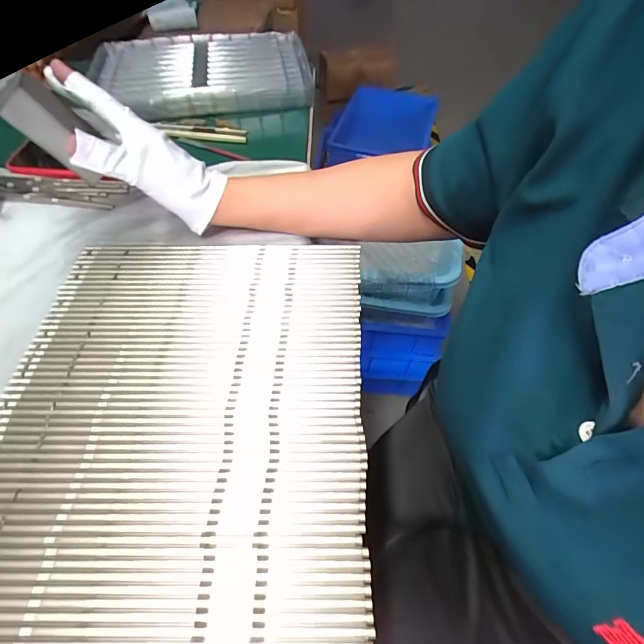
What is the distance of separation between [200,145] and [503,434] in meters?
0.440

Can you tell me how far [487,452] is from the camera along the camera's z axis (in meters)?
0.222

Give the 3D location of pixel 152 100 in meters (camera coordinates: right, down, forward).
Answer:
(-0.203, -0.265, 0.479)

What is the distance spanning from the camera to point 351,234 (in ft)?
1.247

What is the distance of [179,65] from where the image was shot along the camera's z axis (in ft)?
1.694

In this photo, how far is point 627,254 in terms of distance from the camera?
0.505 ft

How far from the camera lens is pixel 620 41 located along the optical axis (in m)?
0.177

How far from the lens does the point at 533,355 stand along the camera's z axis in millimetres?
200

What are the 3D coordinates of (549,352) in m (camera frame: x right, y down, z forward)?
(0.111, 0.015, 0.196)

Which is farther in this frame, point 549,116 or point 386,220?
point 386,220

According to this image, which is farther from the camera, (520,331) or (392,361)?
(392,361)

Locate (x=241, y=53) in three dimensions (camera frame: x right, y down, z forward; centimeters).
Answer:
(-10.8, -36.3, 54.1)

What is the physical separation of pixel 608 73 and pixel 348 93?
1.861 m

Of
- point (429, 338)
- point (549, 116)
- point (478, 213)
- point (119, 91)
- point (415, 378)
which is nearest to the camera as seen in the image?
point (549, 116)

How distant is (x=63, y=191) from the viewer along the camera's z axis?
40.4 cm

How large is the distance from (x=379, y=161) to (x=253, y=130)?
0.229 m

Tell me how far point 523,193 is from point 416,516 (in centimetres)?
28.4

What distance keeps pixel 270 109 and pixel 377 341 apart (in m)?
0.523

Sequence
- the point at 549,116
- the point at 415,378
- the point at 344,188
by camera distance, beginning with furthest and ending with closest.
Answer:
1. the point at 415,378
2. the point at 344,188
3. the point at 549,116

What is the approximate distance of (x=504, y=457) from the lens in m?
0.213

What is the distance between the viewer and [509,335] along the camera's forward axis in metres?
0.207

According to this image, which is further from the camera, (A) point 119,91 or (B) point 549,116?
(A) point 119,91

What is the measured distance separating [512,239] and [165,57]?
52.8 cm
